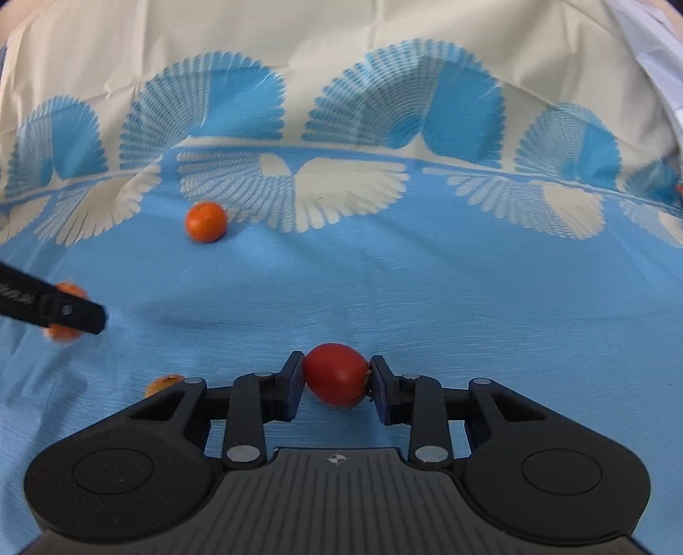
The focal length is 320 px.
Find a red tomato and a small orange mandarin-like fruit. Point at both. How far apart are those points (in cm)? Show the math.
Red tomato: at (335, 370), depth ≈ 12.2 cm
Small orange mandarin-like fruit: at (207, 218), depth ≈ 25.1 cm
Difference in the image plane ≈ 14.2 cm
Depth difference = 25.1 - 12.2 = 12.9 cm
Straight-line distance = sqrt(difference in the image plane^2 + depth difference^2) = sqrt(14.2^2 + 12.9^2) = 19.2 cm
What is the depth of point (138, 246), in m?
0.260
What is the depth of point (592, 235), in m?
0.279
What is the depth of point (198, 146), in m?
0.333
